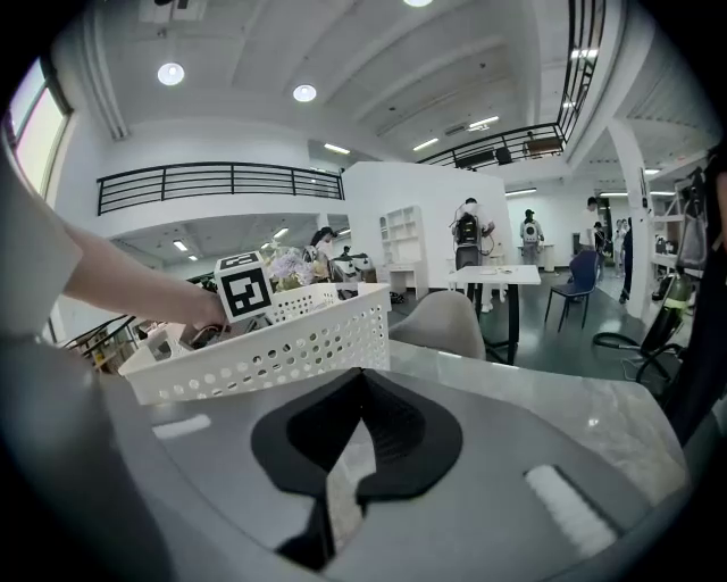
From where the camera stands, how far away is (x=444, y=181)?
279.5cm

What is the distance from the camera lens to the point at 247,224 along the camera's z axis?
3.974 meters

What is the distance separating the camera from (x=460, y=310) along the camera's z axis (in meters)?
0.649

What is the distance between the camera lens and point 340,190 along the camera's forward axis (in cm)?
480.7

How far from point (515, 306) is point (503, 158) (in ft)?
14.800

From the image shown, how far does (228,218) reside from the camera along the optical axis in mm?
3171

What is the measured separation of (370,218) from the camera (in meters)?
4.212

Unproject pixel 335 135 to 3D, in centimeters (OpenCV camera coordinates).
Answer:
(-92.4, -491.8, 459.3)

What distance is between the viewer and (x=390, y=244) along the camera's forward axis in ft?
12.921

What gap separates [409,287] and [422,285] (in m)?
0.425

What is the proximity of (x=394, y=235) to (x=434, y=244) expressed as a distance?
3.078 feet

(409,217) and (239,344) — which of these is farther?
(409,217)

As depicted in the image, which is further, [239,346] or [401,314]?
[401,314]

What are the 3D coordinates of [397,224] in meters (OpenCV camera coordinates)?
(0.740, -1.329, 3.650)

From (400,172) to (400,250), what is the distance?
1.763 m

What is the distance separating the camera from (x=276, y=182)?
3691 mm

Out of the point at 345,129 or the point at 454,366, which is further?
the point at 345,129
